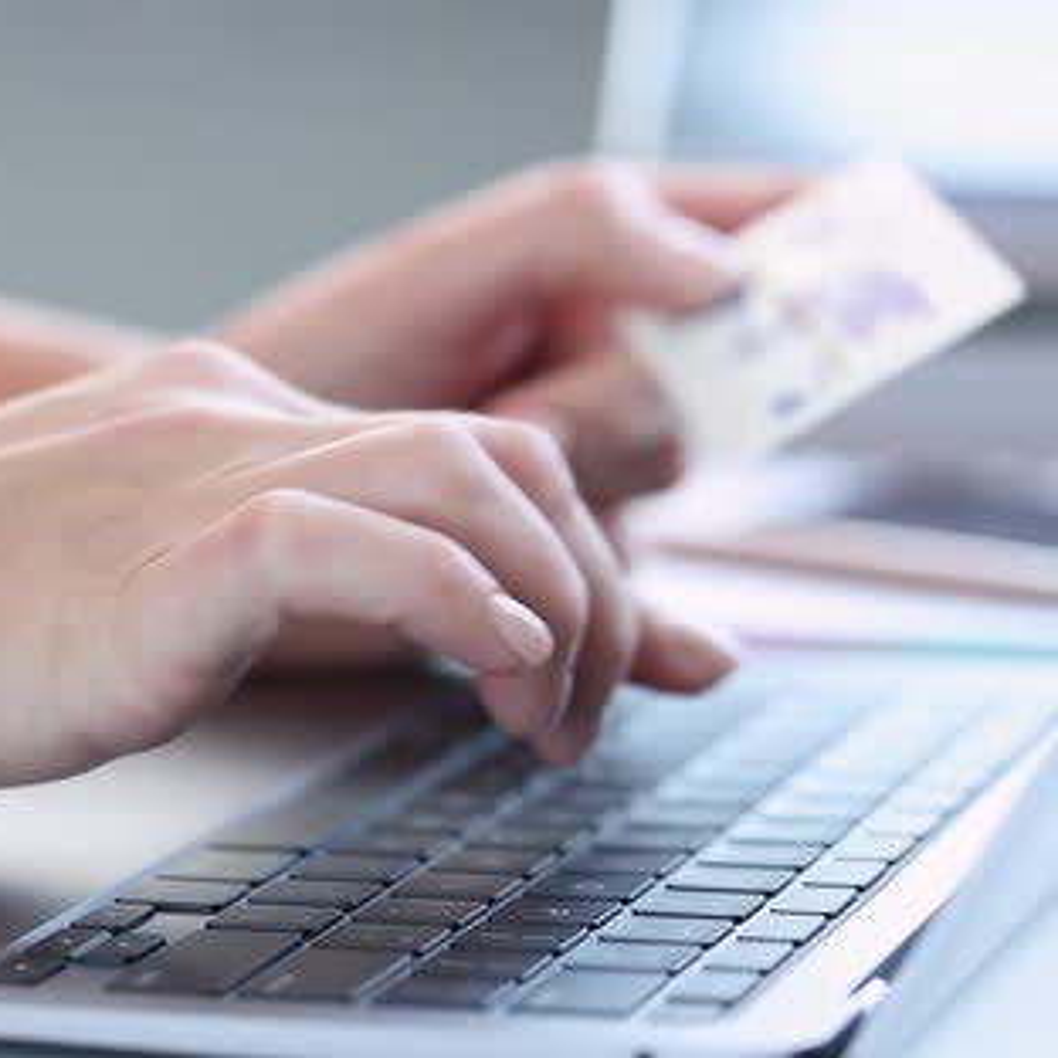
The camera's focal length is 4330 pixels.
Estimate depth: the point at (991, 52). In centimeters, please. No need to be exact.
144
Estimate depth: the point at (805, 245). In centimeters, please. No need to be exact.
102
Estimate depth: the credit card @ (825, 310). In centimeters, please. No need to be exact.
99
